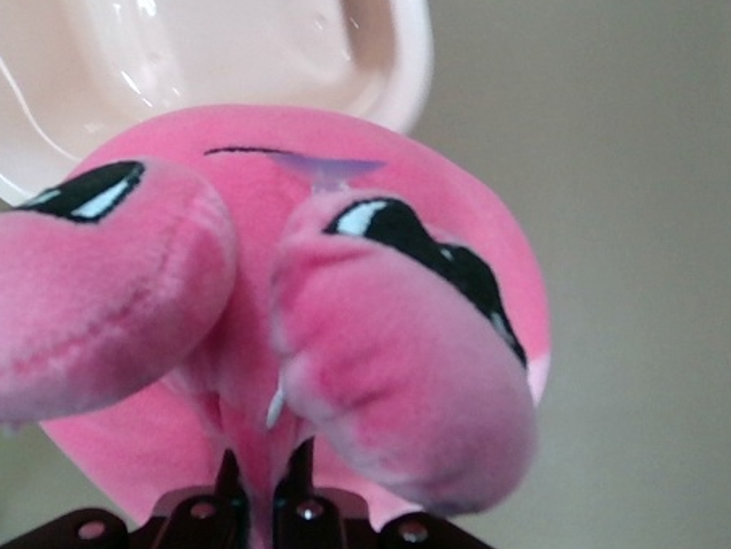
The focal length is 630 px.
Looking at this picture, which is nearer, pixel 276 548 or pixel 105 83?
pixel 276 548

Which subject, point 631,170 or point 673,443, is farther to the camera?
point 673,443

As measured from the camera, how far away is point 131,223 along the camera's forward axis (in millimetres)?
106

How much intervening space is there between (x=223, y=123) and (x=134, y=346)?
0.078 meters

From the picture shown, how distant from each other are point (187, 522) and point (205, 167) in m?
0.078

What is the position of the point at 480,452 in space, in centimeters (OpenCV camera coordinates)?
(1.7, 2.7, 9.7)

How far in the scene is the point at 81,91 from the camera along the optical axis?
1.281 feet

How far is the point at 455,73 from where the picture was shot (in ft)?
1.333

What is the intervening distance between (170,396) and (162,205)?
50 mm

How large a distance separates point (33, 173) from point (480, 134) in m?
0.280

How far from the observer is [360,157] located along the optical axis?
0.155 m

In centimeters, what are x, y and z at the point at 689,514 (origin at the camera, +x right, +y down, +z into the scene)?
(28.8, 21.4, 59.1)

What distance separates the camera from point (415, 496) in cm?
10.0

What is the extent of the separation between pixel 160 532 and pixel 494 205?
114mm

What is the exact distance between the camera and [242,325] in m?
0.129

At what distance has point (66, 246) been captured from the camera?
98mm

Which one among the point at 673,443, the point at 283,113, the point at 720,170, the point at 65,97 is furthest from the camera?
the point at 673,443

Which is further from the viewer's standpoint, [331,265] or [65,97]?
[65,97]

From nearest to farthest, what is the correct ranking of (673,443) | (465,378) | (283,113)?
(465,378) → (283,113) → (673,443)

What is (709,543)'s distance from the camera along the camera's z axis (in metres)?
0.608

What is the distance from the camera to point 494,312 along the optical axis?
0.110 metres

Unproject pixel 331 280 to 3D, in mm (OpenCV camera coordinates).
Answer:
(-6, 1, 106)

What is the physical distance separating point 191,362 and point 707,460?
1.830 feet
